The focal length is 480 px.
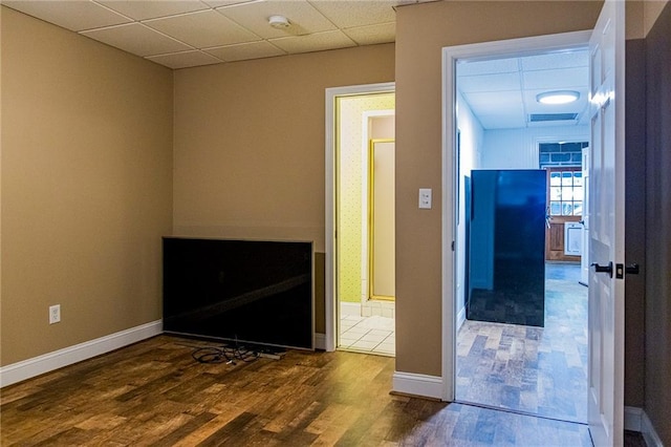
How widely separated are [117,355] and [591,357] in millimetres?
3229

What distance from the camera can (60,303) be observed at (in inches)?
133

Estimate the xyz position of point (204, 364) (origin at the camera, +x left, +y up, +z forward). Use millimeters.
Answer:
(944, -1020, 3508)

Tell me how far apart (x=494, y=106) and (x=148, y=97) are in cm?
389

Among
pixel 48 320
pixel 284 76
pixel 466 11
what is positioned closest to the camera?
pixel 466 11

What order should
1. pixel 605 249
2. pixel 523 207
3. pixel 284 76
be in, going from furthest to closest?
1. pixel 523 207
2. pixel 284 76
3. pixel 605 249

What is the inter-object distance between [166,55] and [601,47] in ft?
10.5

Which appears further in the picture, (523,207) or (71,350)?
(523,207)

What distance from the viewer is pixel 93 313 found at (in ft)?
12.0

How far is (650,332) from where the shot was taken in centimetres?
236

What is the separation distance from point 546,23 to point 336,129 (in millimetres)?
1703

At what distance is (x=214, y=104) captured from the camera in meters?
4.27

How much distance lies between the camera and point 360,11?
9.97 ft

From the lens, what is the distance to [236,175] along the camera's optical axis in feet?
13.8

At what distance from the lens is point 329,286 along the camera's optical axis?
3.86m

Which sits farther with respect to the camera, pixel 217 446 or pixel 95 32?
pixel 95 32

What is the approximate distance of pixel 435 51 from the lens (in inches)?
113

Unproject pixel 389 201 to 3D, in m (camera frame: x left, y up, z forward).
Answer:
(-0.59, 0.23, 5.30)

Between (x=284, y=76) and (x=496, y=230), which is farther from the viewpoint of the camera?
(x=496, y=230)

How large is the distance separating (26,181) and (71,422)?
1.58m

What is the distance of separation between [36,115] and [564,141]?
7396 millimetres

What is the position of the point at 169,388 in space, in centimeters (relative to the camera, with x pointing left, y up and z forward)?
(104, -103, 303)

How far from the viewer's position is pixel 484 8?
2760mm
